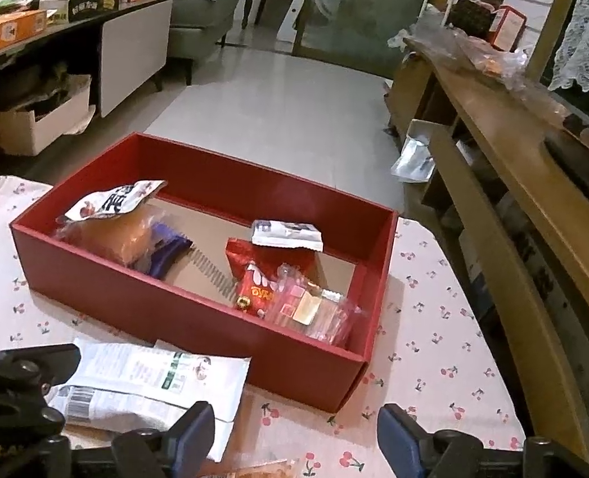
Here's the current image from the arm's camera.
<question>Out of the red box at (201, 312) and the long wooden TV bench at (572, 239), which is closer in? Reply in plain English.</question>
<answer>Between the red box at (201, 312) and the long wooden TV bench at (572, 239), the one more in the foreground is the red box.</answer>
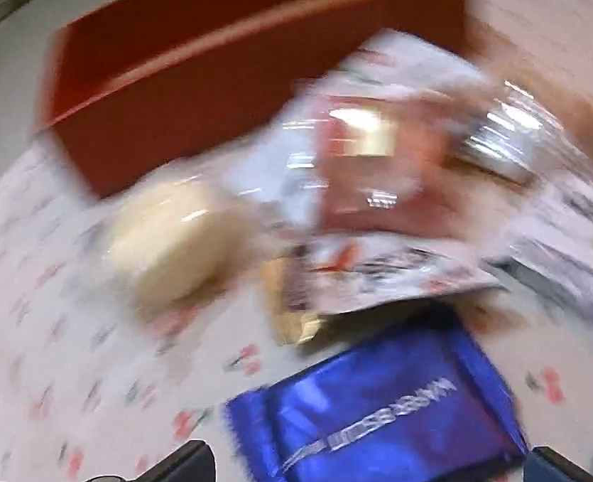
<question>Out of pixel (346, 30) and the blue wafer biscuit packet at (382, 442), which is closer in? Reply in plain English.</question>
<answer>Between pixel (346, 30) and the blue wafer biscuit packet at (382, 442), the one more in the foreground is the blue wafer biscuit packet at (382, 442).</answer>
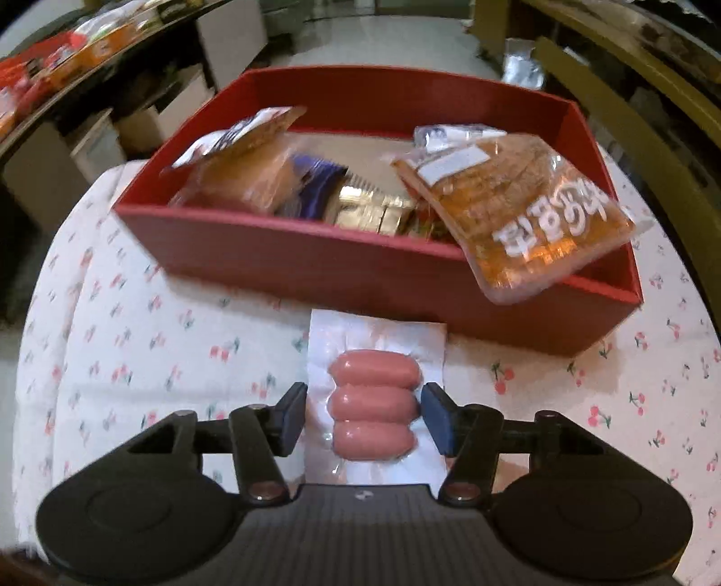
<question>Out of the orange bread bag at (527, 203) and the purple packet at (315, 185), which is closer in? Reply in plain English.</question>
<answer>Between the orange bread bag at (527, 203) and the purple packet at (315, 185), the one more in the foreground is the orange bread bag.</answer>
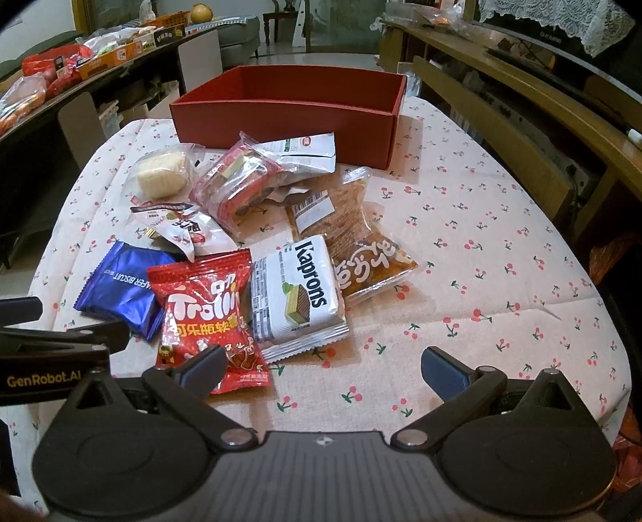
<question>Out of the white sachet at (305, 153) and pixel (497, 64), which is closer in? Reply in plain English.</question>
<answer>Between the white sachet at (305, 153) and pixel (497, 64), the one more in the foreground is the white sachet at (305, 153).</answer>
